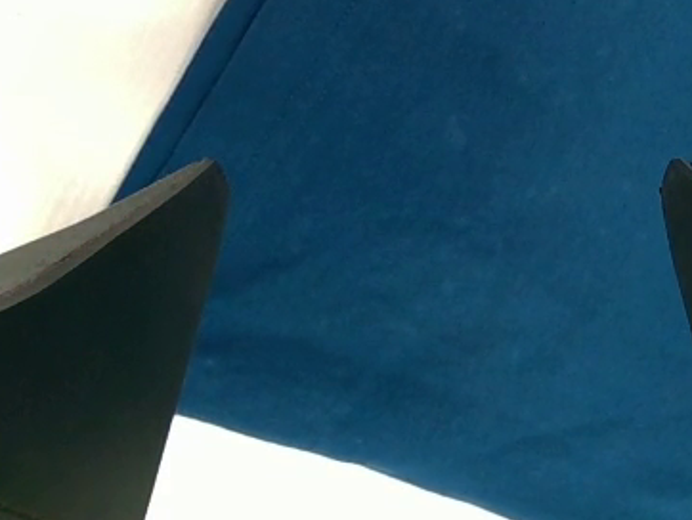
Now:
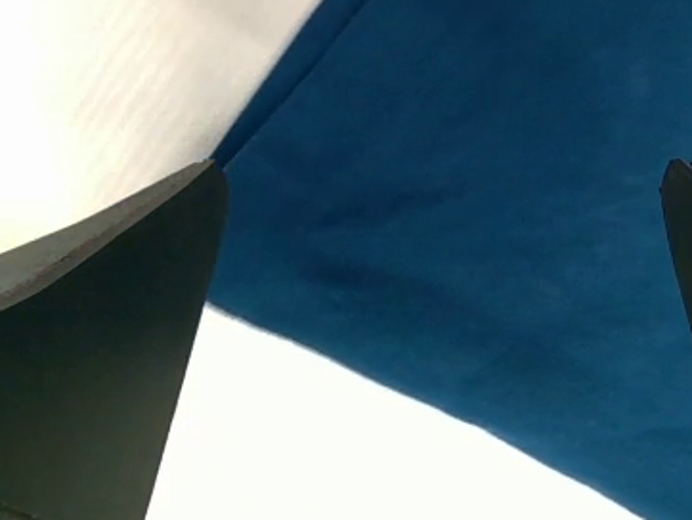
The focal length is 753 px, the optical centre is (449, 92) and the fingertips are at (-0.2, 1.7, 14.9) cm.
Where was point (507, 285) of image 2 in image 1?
[367, 329]
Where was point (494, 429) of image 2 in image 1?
[372, 463]
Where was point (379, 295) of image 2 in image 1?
[250, 357]
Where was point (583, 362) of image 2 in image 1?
[444, 388]
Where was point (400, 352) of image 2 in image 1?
[276, 407]
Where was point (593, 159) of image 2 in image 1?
[425, 207]
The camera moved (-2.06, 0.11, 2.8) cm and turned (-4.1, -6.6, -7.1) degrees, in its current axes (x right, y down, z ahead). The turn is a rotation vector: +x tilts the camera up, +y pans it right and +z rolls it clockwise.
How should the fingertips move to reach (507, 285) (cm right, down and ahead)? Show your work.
In image 1: (367, 329)
Lens distortion: small
With the camera's turn undone = (367, 329) rotated by (4.1, 6.6, 7.1) degrees = (430, 263)
Disparity in x = 430 - 507 = -77 px
Pixels from centre = 430 - 449 = -19 px
Depth = (focal length * move right - pixels from centre * move ahead) / disparity = (753 * (-2.06) - (-19) * 2.8) / (-77) = (-1551.18 - (-53.2)) / (-77) = -1497.98 / (-77) = 19.5 cm
Right of the camera = (x - centre x) * depth / focal length = (507 - 449) * 19.5 / 753 = 1.5 cm
Down from the camera = (y - centre y) * depth / focal length = (285 - 92) * 19.5 / 753 = 5.0 cm
From the fingertips = (right, down, depth) - fingertips = (1.5, 5.0, 19.5) - (-0.2, 1.7, 14.9) = (1.7, 3.3, 4.6) cm
Would the fingertips close on that exact spot? no
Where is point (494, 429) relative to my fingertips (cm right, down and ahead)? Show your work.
In image 1: (372, 463)
Lens distortion: small
With the camera's turn undone = (372, 463) rotated by (4.1, 6.6, 7.1) degrees = (420, 389)
Disparity in x = 420 - 494 = -74 px
Pixels from centre = 420 - 449 = -29 px
Depth = (focal length * move right - pixels from centre * move ahead) / disparity = (753 * (-2.06) - (-29) * 2.8) / (-74) = (-1551.18 - (-81.2)) / (-74) = -1469.98 / (-74) = 19.9 cm
Right of the camera = (x - centre x) * depth / focal length = (494 - 449) * 19.9 / 753 = 1.2 cm
Down from the camera = (y - centre y) * depth / focal length = (429 - 92) * 19.9 / 753 = 8.9 cm
From the fingertips = (right, down, depth) - fingertips = (1.2, 8.9, 19.9) - (-0.2, 1.7, 14.9) = (1.4, 7.2, 5.0) cm
Would the fingertips close on that exact spot? no
